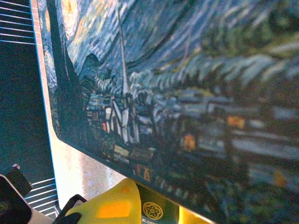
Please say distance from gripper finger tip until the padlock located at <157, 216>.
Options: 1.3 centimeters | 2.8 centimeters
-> 1.3 centimeters
